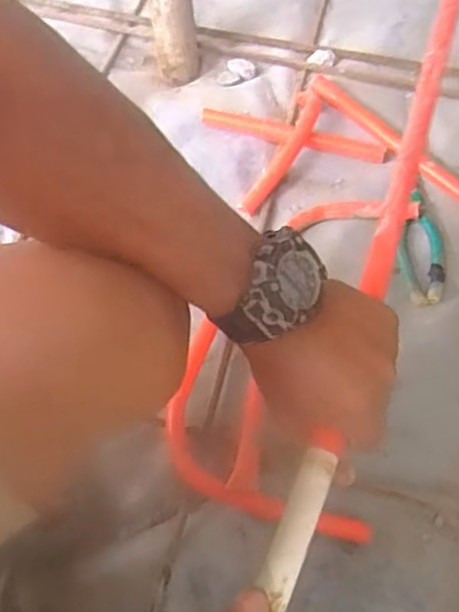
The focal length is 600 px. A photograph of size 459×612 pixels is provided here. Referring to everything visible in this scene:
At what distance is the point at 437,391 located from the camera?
63.3 cm

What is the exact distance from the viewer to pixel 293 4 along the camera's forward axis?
3.289 ft

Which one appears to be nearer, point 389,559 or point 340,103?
point 389,559

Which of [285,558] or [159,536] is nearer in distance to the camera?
[285,558]

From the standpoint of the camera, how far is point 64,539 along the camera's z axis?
59.6 centimetres

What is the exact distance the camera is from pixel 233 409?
0.680 m

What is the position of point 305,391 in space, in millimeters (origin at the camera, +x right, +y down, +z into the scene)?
(45, 51, 351)

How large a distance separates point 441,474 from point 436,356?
0.138 m

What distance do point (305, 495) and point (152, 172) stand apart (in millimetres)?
200

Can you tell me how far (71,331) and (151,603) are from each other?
0.383 metres

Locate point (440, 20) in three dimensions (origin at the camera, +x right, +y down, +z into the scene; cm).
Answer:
(22.4, -29.9, 65.2)

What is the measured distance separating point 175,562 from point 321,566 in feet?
0.475

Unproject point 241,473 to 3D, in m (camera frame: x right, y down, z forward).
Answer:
(0.012, 0.164, 0.574)

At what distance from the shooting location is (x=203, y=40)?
38.21 inches

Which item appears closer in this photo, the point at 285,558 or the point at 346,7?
the point at 285,558

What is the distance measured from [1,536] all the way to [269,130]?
2.136 feet

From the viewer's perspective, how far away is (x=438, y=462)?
584 millimetres

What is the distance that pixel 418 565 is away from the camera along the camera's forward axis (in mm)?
552

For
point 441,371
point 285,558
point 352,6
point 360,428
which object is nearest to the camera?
point 285,558

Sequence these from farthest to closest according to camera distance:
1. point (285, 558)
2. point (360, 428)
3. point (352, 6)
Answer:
point (352, 6) → point (360, 428) → point (285, 558)

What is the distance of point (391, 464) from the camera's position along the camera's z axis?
1.954ft

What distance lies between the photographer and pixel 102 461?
632mm

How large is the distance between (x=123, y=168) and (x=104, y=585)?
0.448m
